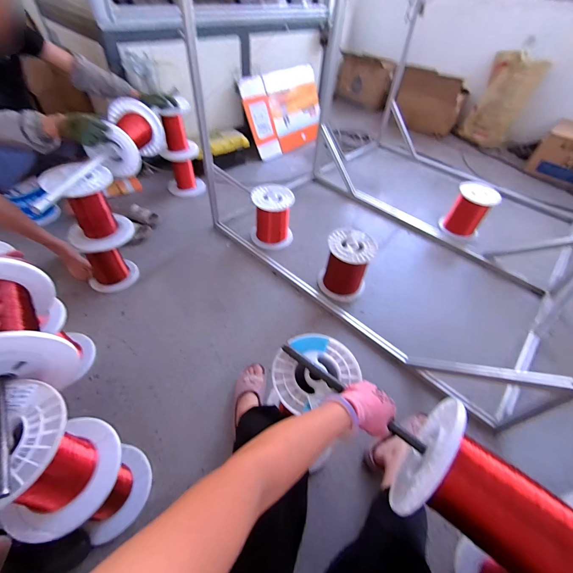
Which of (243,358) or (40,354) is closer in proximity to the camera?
(40,354)

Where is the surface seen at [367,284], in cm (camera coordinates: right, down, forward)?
(36.5, -0.9, 129.2)

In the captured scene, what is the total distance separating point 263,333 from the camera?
1.11 m

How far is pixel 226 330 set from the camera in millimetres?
1099

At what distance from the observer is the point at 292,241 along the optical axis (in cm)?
145.1

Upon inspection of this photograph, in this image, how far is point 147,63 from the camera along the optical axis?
137.9cm

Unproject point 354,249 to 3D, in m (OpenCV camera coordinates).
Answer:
(0.266, -0.143, 1.119)

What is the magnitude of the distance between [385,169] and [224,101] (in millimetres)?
1133

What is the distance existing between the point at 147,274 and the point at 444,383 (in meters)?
1.24

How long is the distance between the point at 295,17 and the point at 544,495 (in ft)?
8.05

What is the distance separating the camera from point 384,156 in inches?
81.36

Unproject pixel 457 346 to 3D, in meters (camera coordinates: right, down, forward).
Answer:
(0.665, 0.232, 1.121)

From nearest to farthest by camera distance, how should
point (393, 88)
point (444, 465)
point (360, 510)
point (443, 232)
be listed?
point (444, 465) → point (360, 510) → point (443, 232) → point (393, 88)

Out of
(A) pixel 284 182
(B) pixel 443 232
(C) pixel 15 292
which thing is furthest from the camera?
(A) pixel 284 182

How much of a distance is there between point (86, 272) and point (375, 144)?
2085mm

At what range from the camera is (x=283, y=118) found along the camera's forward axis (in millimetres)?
1995

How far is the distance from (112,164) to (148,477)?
1052 millimetres

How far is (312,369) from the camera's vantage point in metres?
0.54

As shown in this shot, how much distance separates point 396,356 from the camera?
105.6 centimetres

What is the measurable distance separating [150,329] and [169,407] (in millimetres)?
325

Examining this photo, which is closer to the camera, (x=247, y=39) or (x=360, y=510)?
(x=360, y=510)

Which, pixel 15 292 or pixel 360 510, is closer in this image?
pixel 15 292

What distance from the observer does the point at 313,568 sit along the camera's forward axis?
669 millimetres
